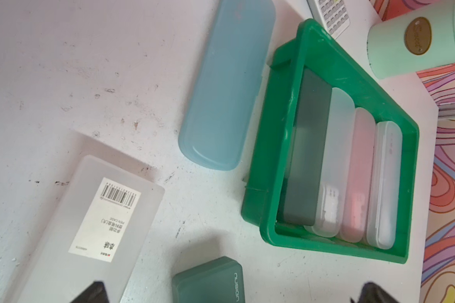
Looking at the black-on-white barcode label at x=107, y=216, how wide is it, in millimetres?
31 mm
